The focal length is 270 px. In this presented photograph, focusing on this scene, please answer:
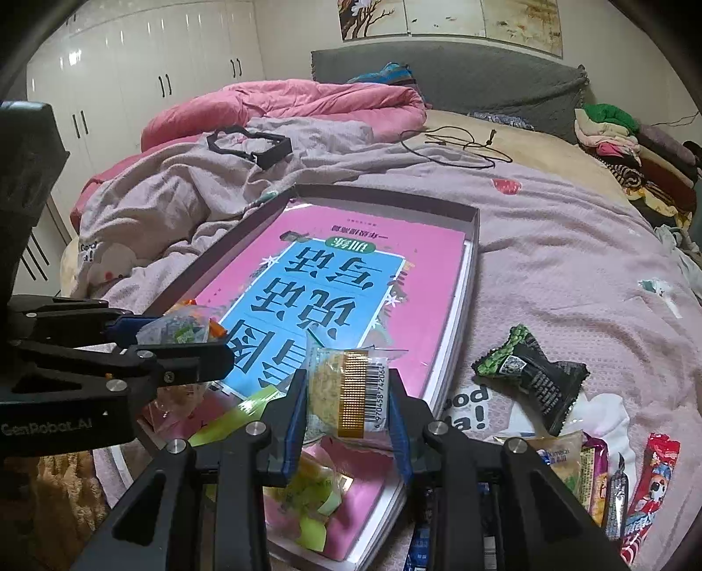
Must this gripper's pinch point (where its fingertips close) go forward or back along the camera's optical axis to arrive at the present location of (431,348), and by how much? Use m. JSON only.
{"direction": "forward", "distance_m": 0.038}

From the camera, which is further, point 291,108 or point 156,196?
point 291,108

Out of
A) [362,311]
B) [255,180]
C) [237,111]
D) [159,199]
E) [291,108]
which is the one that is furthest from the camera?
[291,108]

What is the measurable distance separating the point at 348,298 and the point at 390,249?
72 millimetres

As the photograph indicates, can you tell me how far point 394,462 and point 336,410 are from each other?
0.056 m

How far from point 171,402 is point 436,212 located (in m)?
0.278

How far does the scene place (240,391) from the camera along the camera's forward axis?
0.159 meters

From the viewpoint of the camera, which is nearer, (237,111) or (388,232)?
(388,232)

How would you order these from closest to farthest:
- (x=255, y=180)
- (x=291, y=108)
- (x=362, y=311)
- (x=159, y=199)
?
(x=362, y=311) < (x=159, y=199) < (x=255, y=180) < (x=291, y=108)

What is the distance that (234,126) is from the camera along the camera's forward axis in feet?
1.307

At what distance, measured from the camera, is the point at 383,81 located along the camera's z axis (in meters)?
1.409

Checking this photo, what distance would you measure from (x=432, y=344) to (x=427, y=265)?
0.081m

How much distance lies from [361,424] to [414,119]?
0.937 meters

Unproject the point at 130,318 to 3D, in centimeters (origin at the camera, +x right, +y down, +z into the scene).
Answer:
(-11.5, 0.6, 10.9)

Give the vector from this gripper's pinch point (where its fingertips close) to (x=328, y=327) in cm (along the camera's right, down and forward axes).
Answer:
(-1.5, -2.2, 5.8)

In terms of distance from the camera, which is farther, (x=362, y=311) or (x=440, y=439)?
(x=362, y=311)

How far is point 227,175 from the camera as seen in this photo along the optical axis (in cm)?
34.0

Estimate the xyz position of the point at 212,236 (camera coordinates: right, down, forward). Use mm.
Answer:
(-176, -91, 311)

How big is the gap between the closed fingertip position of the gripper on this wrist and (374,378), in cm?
3.2

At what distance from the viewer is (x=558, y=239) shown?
237 mm

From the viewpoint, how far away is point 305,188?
310 millimetres

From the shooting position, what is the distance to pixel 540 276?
203 mm

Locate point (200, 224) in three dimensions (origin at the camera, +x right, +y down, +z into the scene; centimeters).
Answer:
(-21.8, -12.2, 34.2)

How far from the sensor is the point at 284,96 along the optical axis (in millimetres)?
709

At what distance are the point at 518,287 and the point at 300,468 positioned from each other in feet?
0.691

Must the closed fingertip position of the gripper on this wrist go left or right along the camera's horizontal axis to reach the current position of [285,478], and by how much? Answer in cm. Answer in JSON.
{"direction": "left", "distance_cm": 1.9}

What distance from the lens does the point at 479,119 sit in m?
1.159
